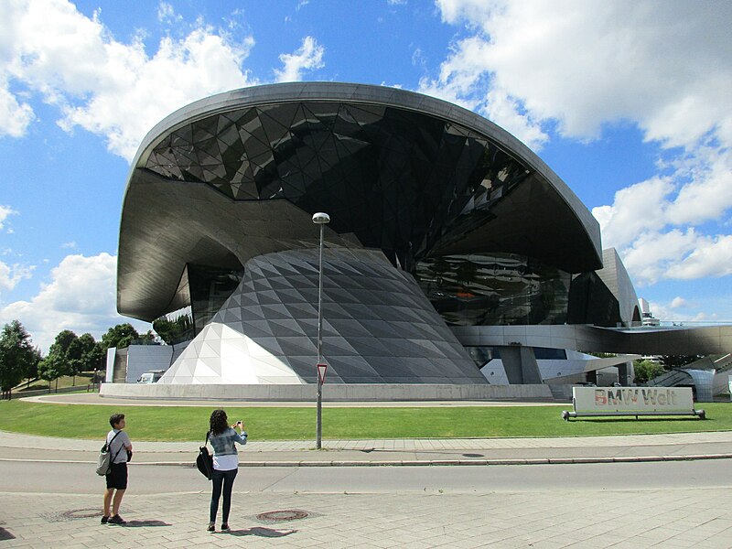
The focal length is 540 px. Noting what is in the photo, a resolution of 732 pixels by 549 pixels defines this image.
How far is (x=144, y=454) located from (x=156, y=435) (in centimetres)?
312

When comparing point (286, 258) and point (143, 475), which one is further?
point (286, 258)

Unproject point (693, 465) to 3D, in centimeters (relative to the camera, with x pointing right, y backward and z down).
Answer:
(666, -1093, 389)

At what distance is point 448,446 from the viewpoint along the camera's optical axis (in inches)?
527

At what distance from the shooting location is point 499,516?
6.54 metres

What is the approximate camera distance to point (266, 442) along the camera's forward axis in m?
14.8

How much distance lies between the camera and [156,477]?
10562mm

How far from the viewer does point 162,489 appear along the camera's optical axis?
9297 millimetres

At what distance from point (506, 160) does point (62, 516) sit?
3104cm

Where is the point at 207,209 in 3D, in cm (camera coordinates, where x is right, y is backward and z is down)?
(-1065, -3600, -439)

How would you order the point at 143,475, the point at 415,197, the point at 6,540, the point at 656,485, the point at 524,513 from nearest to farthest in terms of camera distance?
the point at 6,540
the point at 524,513
the point at 656,485
the point at 143,475
the point at 415,197

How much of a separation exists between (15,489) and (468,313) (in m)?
45.9

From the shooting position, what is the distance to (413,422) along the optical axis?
679 inches

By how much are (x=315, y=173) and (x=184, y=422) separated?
57.6 feet

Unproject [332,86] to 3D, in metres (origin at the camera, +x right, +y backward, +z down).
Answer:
(-1.71, -27.47, -9.62)

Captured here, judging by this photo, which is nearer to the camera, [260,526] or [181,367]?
[260,526]

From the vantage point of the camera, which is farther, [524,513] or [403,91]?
[403,91]

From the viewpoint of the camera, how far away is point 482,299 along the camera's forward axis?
52.6 metres

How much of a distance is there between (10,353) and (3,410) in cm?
2927

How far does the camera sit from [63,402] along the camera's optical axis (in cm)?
2917

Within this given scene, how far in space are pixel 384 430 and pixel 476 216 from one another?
25.7 m

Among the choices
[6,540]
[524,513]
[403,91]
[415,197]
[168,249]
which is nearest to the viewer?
[6,540]

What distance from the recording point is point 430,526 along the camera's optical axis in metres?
6.01
